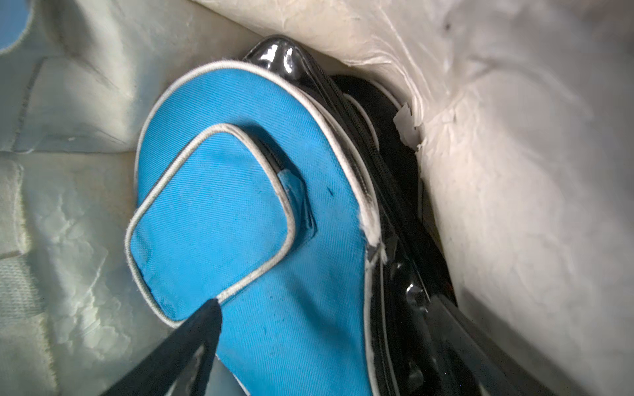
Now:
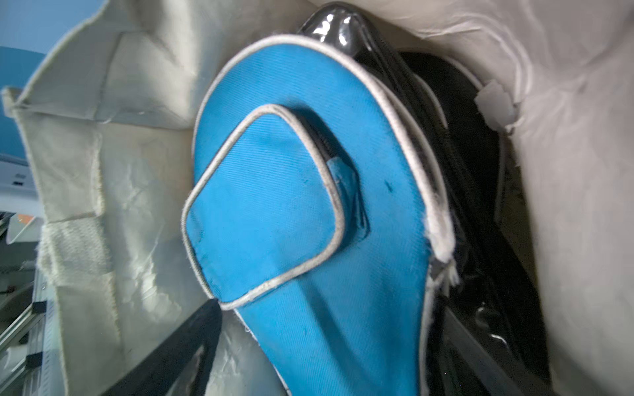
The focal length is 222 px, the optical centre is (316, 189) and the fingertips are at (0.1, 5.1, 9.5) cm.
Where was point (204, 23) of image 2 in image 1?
[137, 48]
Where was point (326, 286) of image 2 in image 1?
[282, 284]
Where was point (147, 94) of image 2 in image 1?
[77, 119]
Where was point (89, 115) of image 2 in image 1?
[7, 146]
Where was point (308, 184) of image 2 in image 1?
[262, 194]
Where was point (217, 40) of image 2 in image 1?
[154, 64]
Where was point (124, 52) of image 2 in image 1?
[46, 78]
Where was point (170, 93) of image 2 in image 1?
[104, 116]
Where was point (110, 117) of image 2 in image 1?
[32, 146]
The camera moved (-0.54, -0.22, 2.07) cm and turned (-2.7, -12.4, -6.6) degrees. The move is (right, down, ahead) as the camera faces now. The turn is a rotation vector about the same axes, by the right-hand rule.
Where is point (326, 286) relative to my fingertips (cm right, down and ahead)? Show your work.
Match in image 1: (282, 284)
Lens distortion: small, but non-square pixels can throw off triangulation
Depth by eye ≈ 10.8 cm
Right of the camera ≈ 0.5 cm
Down from the camera ≈ 4.4 cm
Offset = (right, down, depth) − fingertips = (0.5, 4.4, 10.8) − (0.1, 5.1, 9.5) = (0.4, -0.7, 1.3) cm
Between the fingers? maybe
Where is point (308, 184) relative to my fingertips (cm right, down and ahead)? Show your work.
Match in image 1: (262, 194)
Lens distortion: small
Corrected for the turn = (262, 194) rotated by (2.7, 12.4, 6.6) degrees = (311, 180)
Shift in y = 180 − 184 = -4 px, too small to triangulate
Depth by eye ≈ 10.5 cm
Right of the camera = (x − centre x) × depth / focal length = (308 − 316) × 10.5 / 222 = -0.4 cm
Down from the camera = (y − centre y) × depth / focal length = (184 − 189) × 10.5 / 222 = -0.2 cm
Offset = (right, down, depth) − fingertips = (-0.4, -0.2, 10.5) − (0.1, 5.1, 9.5) = (-0.5, -5.3, 1.0) cm
Between the fingers? no
